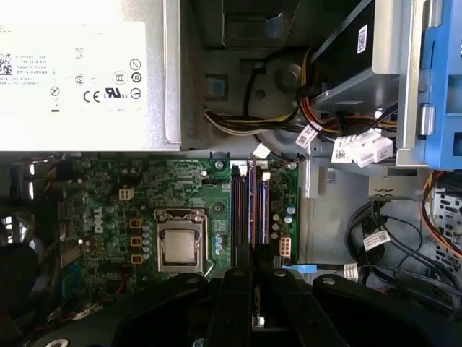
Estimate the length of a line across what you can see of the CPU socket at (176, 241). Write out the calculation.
Physical span ≈ 4.9 cm
Endpoints: (157, 241), (206, 241)
Span in the image = 206 - 157 = 49 px
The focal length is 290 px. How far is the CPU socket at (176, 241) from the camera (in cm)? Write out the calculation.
Distance = focal length · physical span / span in the image = 290 · 4.9 / 49 = 29.0 cm
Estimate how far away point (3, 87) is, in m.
0.136
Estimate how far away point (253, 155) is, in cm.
28.5
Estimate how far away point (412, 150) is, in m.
0.138
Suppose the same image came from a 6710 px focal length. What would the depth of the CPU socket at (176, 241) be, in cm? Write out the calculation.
Distance = focal length · physical span / span in the image = 6710 · 4.9 / 49 = 671.0 cm
